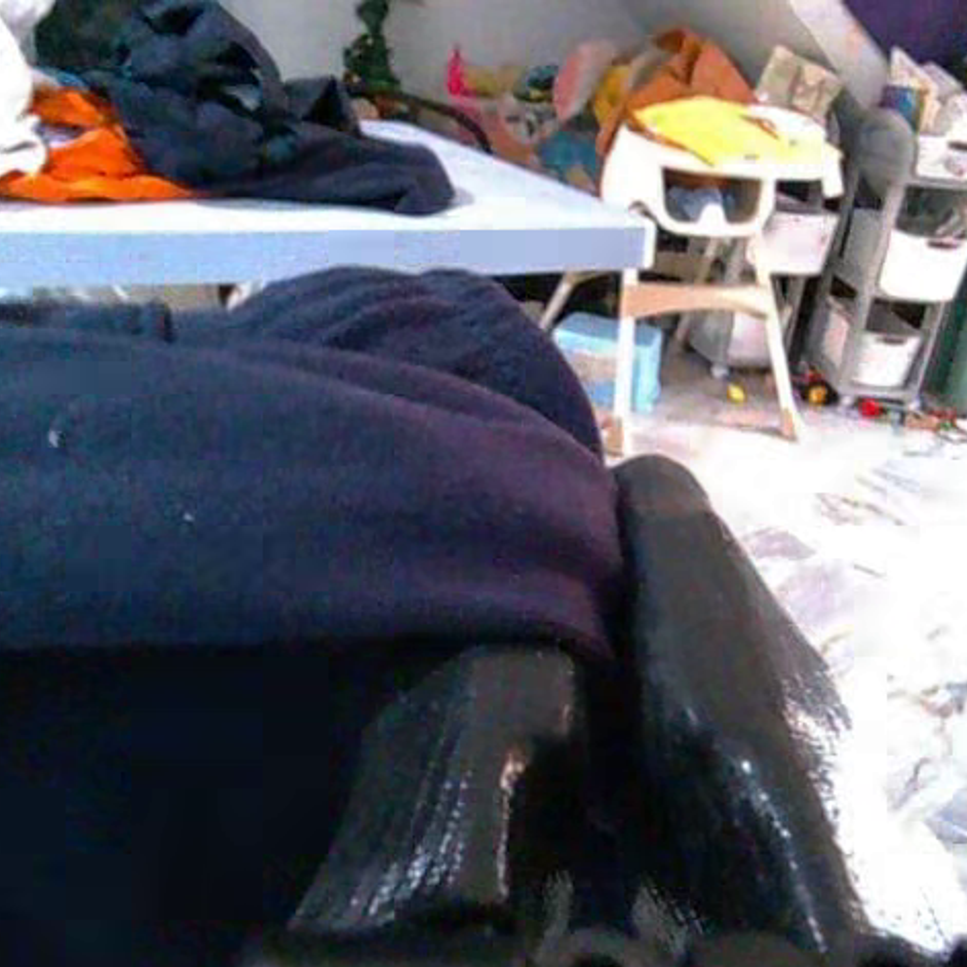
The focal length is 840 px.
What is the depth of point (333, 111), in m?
0.749
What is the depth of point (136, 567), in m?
0.062
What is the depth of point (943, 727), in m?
1.188
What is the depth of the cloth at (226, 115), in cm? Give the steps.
Actual size ≈ 22.6 cm
Endpoints: (117, 45), (368, 206)
Apparent size = √((368 - 117)² + (206 - 45)²) = 298 px
Depth = focal length × actual size / apparent size = 840 × 22.6 / 298 = 63.7 cm
